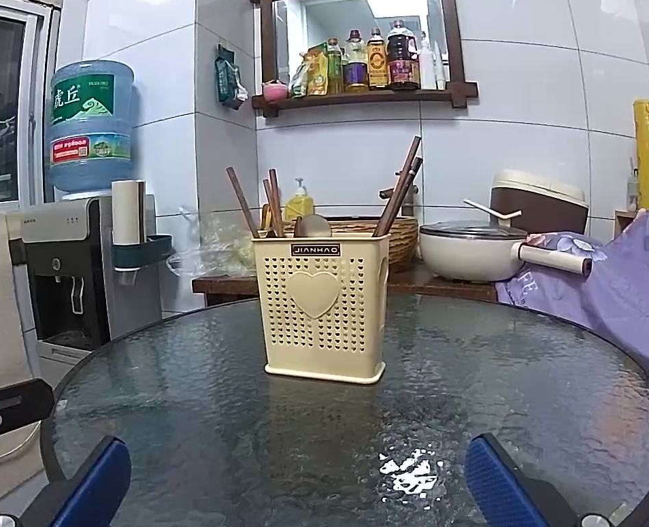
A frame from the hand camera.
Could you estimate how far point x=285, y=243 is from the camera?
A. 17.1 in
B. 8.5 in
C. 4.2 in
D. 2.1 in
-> A. 17.1 in
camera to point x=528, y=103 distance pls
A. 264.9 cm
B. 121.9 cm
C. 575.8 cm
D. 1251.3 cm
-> B. 121.9 cm
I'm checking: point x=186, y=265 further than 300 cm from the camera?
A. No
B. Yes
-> A. No
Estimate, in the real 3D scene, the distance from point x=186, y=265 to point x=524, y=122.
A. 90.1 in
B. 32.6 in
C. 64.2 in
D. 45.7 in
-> D. 45.7 in
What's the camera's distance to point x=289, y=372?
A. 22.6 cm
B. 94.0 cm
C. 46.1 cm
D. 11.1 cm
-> C. 46.1 cm
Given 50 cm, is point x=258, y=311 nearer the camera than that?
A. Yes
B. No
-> B. No
